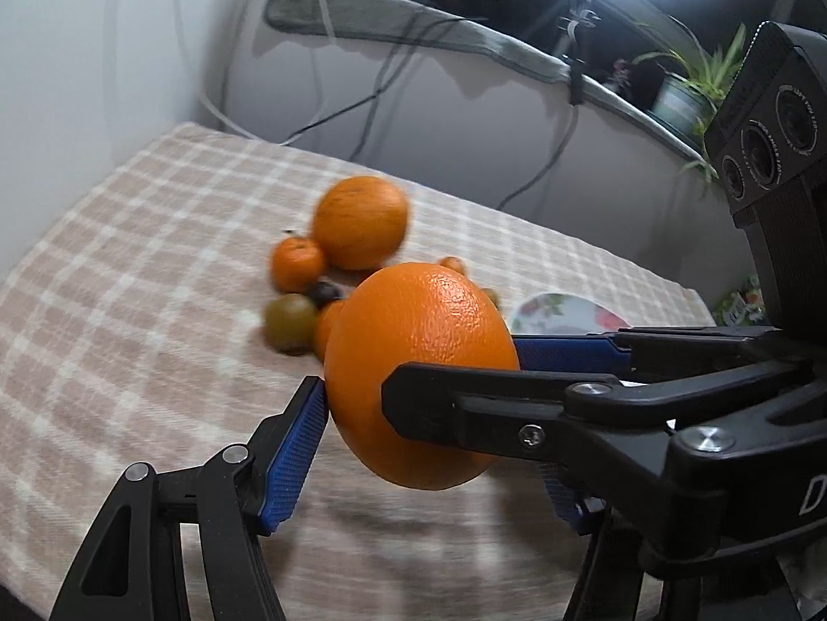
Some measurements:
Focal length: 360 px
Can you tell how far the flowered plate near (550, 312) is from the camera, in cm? About 26.6 cm.
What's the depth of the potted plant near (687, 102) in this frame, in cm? Depth: 46.7 cm.
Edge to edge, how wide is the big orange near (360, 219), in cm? About 6.7 cm, judging by the image.
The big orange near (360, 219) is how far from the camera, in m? Its depth is about 0.231 m.
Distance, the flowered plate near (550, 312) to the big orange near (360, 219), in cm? ~15.6 cm
